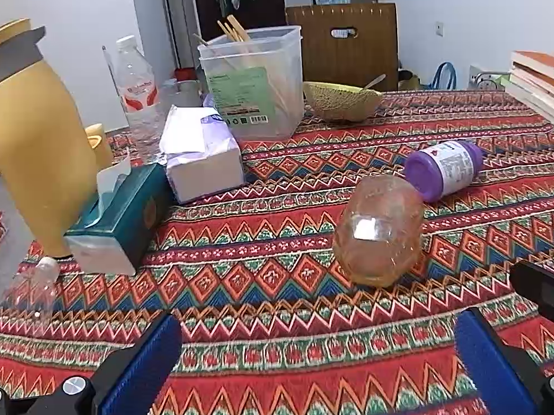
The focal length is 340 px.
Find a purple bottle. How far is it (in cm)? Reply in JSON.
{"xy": [441, 169], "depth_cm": 36.6}
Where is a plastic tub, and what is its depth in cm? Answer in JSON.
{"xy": [254, 77], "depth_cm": 48.7}
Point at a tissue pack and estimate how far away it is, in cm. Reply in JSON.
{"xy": [112, 244], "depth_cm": 31.1}
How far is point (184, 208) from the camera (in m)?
0.433
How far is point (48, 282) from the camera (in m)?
0.324
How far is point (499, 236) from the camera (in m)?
0.350
